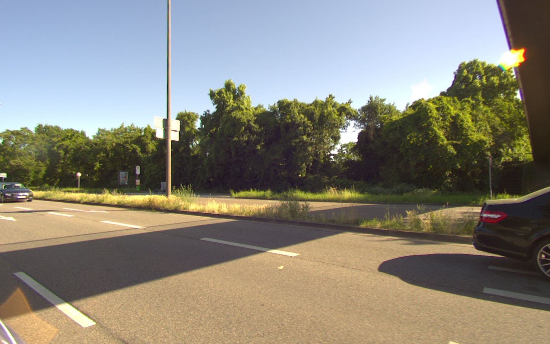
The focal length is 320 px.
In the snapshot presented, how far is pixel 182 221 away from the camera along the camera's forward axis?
1105 centimetres

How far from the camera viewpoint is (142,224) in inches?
414

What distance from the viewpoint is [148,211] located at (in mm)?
15100

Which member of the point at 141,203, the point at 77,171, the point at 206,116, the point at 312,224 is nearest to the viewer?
the point at 312,224

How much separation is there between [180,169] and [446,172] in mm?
33657

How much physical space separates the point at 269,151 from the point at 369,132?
1098 cm

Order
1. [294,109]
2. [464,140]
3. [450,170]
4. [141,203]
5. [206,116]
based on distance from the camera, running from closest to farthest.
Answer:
1. [141,203]
2. [464,140]
3. [450,170]
4. [294,109]
5. [206,116]

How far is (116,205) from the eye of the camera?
18268 mm

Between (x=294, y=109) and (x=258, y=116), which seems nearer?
(x=294, y=109)

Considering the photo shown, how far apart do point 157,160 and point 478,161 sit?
42333mm

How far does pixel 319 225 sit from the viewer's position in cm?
986

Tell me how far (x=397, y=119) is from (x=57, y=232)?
26786 mm

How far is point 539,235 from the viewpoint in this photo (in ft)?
15.3

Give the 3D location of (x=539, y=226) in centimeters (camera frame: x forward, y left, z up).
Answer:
(493, -395, -80)

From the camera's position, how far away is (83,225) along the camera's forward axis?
33.6 feet

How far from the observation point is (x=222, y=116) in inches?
1623

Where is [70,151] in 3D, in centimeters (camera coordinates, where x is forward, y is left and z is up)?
(5802, 3746, 354)

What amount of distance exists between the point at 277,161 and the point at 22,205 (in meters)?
22.1

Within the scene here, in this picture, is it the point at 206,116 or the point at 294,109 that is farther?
the point at 206,116

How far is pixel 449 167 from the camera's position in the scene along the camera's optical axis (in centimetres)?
2778

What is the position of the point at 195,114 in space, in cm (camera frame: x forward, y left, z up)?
(4939, 1216, 863)

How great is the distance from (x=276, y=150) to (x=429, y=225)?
92.5ft

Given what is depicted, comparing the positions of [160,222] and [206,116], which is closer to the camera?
[160,222]
